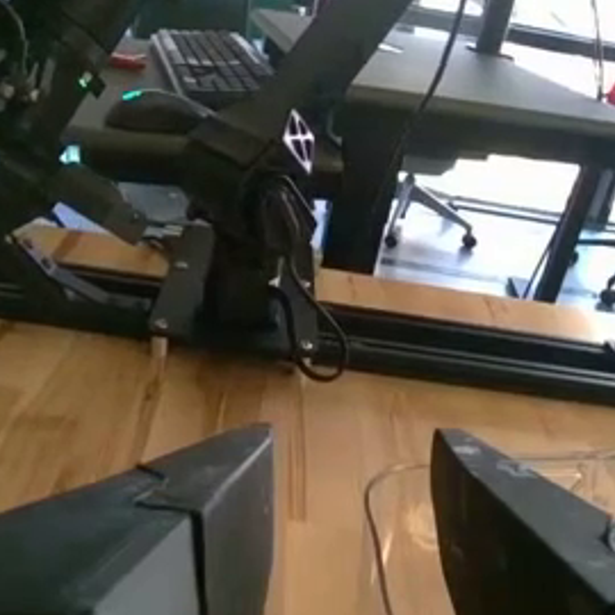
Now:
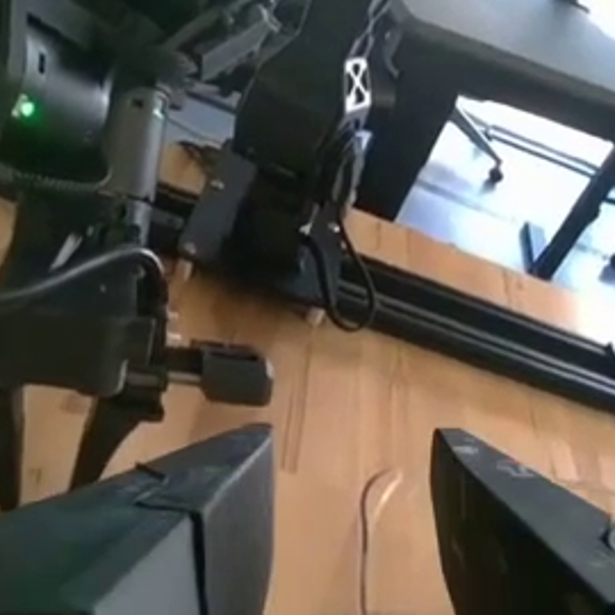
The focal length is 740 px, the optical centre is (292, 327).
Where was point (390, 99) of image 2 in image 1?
[337, 164]
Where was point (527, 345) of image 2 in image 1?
[520, 357]
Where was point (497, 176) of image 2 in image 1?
[471, 242]
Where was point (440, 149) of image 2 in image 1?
[409, 225]
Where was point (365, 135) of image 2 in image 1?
[320, 203]
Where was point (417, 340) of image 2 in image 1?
[409, 373]
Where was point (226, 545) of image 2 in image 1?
on the gripper
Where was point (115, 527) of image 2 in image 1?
on the gripper
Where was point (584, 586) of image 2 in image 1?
on the gripper
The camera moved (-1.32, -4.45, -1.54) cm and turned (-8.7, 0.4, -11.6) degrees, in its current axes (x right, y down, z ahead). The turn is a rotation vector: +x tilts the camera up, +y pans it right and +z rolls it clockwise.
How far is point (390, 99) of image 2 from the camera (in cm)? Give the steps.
In image 1: (337, 164)
Lens distortion: small
Without the rotation = (337, 164) rotated by (8.7, -0.4, 11.6) degrees = (379, 55)
Disparity in y = 55 - 99 = -44 px
Pixels from centre = 55 - 327 = -272 px
Depth = (focal length * move down - pixels from centre * move ahead) / disparity = (740 * (-4.45) - (-272) * (-1.54)) / (-44) = (-3293 - 418.88) / (-44) = -3711.88 / (-44) = 84.4 cm
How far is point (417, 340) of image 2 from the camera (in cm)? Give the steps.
In image 1: (409, 373)
Lens distortion: small
Without the rotation = (409, 373) rotated by (8.7, -0.4, 11.6) degrees = (403, 283)
Disparity in y = 283 - 340 = -57 px
Pixels from centre = 283 - 327 = -44 px
Depth = (focal length * move down - pixels from centre * move ahead) / disparity = (740 * (-4.45) - (-44) * (-1.54)) / (-57) = (-3293 - 67.76) / (-57) = -3360.76 / (-57) = 59.0 cm
